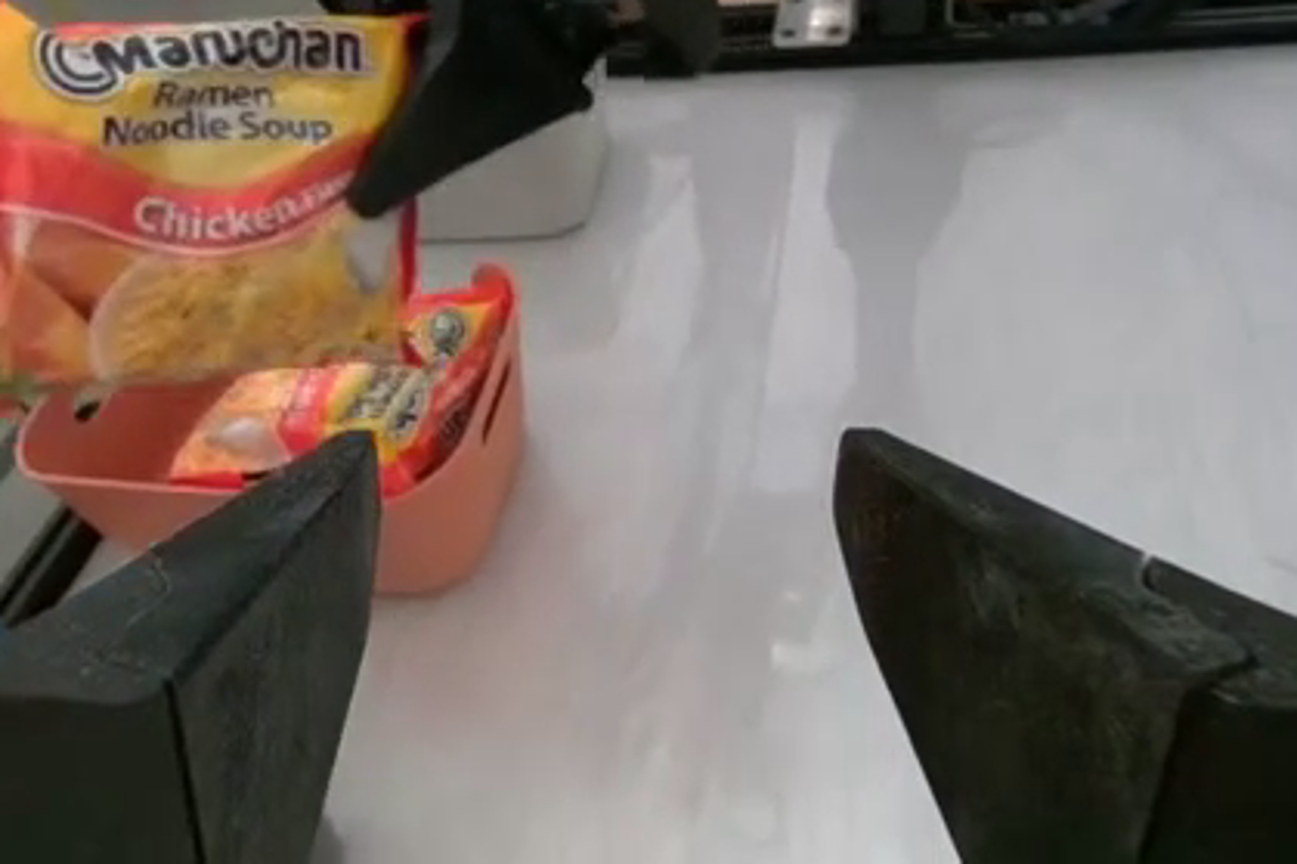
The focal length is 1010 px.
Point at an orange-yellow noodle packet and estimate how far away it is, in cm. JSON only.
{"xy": [171, 258], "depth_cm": 28.7}
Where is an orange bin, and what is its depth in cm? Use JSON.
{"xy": [434, 528], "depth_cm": 38.4}
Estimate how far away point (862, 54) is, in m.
0.67
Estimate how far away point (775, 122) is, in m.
0.64
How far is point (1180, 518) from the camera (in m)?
0.38
